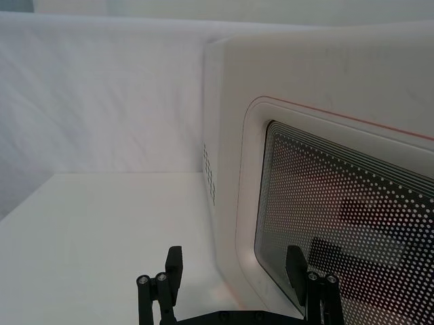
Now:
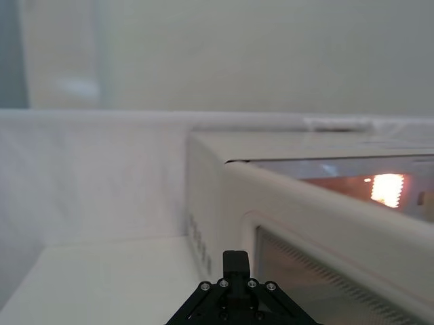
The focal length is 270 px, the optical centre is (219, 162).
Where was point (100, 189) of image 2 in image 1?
[105, 112]
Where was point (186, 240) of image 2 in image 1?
[201, 176]
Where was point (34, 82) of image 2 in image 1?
out of view
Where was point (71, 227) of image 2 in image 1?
[77, 153]
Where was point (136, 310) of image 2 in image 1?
[130, 239]
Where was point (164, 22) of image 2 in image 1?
out of view
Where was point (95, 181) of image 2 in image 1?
[99, 102]
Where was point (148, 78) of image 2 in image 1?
out of view
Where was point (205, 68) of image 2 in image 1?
out of view
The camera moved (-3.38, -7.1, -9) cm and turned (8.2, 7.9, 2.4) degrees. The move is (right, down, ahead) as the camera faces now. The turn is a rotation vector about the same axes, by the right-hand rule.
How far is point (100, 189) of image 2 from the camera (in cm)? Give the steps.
Same point in image 1: (105, 112)
Lens distortion: small
Corrected for the turn = (105, 112) rotated by (-8.2, -7.9, -2.4) degrees = (59, 155)
Shift in x = 59 - 100 = -41 px
Pixels from centre = 59 - 219 = -160 px
Depth = (focal length * move right - pixels from centre * move ahead) / shift = (270 * (-3.38) - (-160) * (-9)) / (-41) = (-912.6 - 1440) / (-41) = -2352.6 / (-41) = 57.4 cm
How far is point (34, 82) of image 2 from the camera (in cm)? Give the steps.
Same point in image 1: out of view, so can't triangulate
Depth ≈ 55.8 cm
